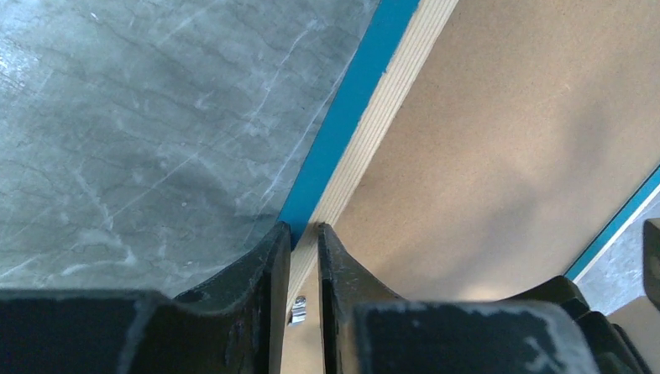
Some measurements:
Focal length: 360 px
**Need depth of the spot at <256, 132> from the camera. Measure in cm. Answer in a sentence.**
Relative to the camera, the spot at <256, 132> sits at a depth of 13.5 cm.

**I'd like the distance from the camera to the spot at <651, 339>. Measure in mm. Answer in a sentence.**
The camera sees the spot at <651, 339> at a depth of 164 mm.

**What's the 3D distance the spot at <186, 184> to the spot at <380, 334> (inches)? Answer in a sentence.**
Going straight from the spot at <186, 184> to the spot at <380, 334> covers 4.6 in.

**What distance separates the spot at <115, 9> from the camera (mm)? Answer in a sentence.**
The z-distance from the camera to the spot at <115, 9> is 96 mm.

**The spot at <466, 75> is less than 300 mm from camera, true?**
yes

